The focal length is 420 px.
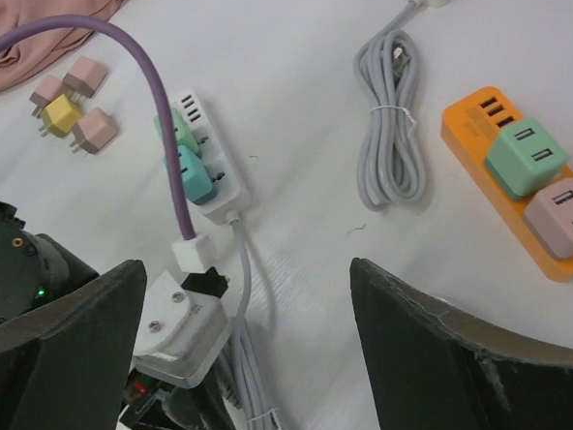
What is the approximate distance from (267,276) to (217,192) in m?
0.093

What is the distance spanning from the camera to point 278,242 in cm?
40.2

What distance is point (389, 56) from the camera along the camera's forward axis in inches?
15.35

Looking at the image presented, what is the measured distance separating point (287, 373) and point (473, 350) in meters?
0.310

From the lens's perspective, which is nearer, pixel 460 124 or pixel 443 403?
pixel 443 403

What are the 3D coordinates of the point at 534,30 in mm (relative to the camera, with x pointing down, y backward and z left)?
(-166, -397, -222)

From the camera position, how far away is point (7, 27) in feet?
2.077

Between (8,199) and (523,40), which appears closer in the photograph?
(523,40)

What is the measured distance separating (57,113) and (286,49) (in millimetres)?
310

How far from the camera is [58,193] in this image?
1.688ft

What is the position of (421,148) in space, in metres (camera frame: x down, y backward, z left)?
(-0.060, -0.391, -0.121)

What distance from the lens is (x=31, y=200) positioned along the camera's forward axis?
52.5 cm

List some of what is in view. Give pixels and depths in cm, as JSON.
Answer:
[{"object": "pale green plug", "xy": [527, 157], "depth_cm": 28.4}, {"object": "pink plug", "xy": [567, 218], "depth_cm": 26.8}]

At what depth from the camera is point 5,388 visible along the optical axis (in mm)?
62

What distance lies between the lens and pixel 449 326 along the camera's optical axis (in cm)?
8.8

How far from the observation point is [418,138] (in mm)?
396

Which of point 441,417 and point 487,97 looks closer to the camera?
point 441,417
